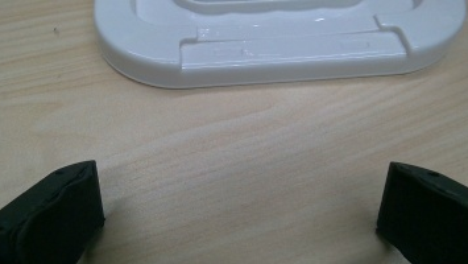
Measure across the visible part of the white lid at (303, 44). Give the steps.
Actual size: about 14.7 cm
Edges: (99, 44), (448, 44)
Size in the image = 448 - 99 = 349 px
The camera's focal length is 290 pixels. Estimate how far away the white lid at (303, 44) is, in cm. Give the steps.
Distance = focal length * actual size / size in the image = 290 * 14.7 / 349 = 12.2 cm
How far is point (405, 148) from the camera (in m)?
0.109
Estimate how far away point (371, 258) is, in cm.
9.2
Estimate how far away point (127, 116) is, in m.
0.116
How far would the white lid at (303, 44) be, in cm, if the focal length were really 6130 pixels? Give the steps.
Distance = focal length * actual size / size in the image = 6130 * 14.7 / 349 = 258.2 cm
